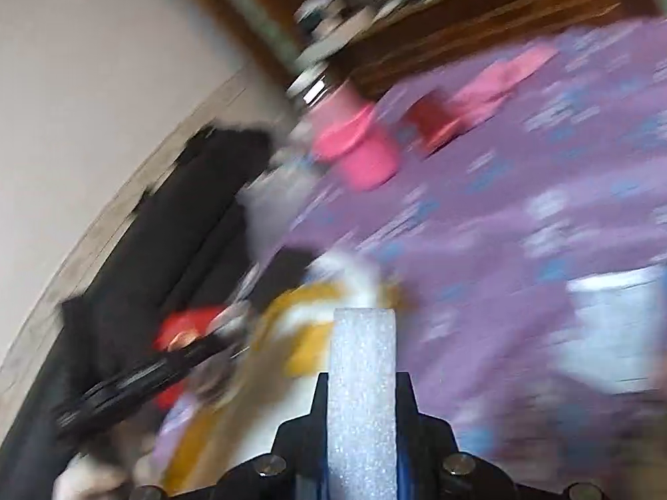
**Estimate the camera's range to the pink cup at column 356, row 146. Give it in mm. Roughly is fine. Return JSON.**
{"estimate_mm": 526}

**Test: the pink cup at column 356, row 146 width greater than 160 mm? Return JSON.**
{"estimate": false}

